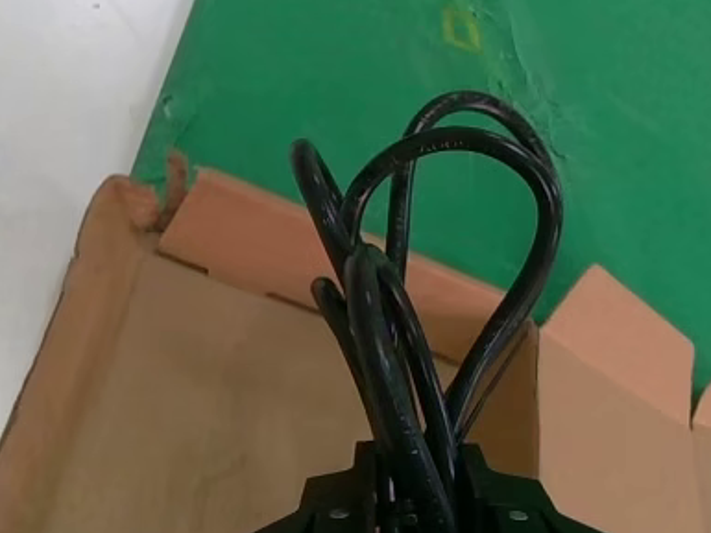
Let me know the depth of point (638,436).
about 39.9 cm
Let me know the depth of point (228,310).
about 32.7 cm
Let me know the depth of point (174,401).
about 30.1 cm
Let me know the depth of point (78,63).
about 34.4 cm
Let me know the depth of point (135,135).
about 34.4 cm
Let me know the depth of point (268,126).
about 38.1 cm
